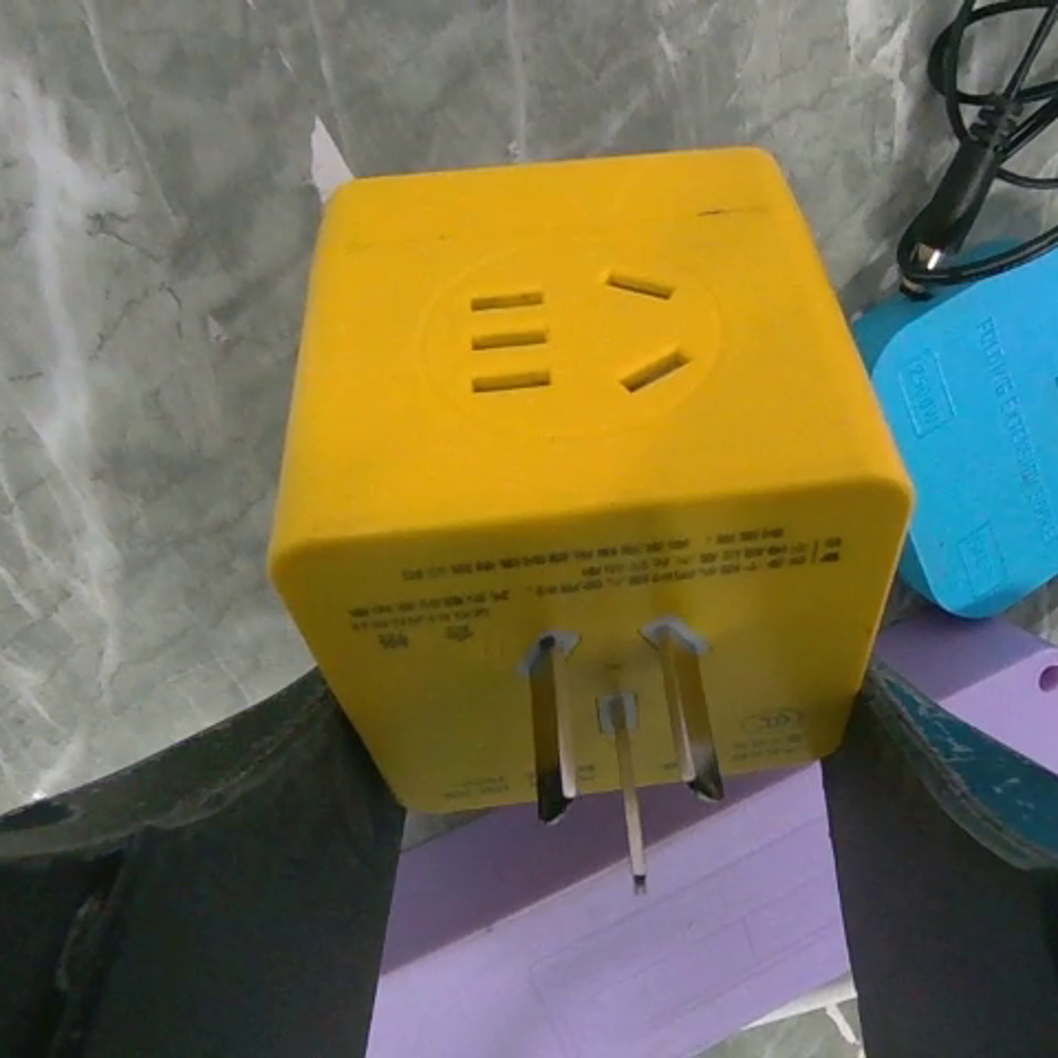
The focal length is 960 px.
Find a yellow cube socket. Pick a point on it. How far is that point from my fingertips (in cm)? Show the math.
Where the fingertips would meet: at (628, 647), depth ≈ 14.9 cm
Yellow cube socket: at (596, 501), depth ≈ 8.3 cm
Ahead = object depth - fingertip depth = 8.3 - 14.9 = -6.6 cm
Right of the fingertips ≈ 0.0 cm
Down from the fingertips ≈ -2.0 cm
Straight-line distance = √(ahead² + right² + down²) = √((-6.6)² + 0.0² + (-2.0)²) = 6.9 cm
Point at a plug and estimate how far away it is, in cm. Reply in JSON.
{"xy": [990, 358], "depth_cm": 17.4}
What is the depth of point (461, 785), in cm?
11.7
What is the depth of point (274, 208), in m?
0.141
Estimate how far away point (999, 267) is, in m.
0.168
